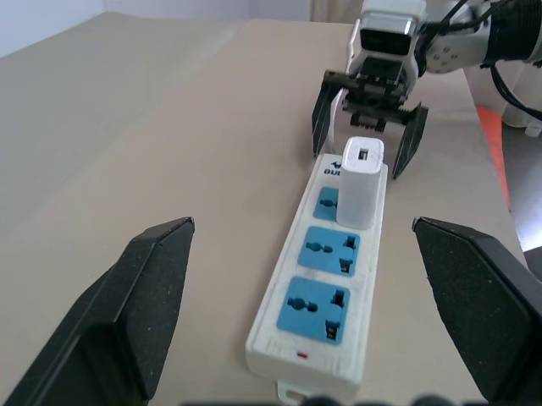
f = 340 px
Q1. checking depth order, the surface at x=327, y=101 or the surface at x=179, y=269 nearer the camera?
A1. surface at x=179, y=269

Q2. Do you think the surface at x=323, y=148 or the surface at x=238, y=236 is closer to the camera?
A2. surface at x=238, y=236

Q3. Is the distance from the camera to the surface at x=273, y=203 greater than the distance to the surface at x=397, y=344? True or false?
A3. true

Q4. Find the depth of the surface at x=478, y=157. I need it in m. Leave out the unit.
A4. 0.317

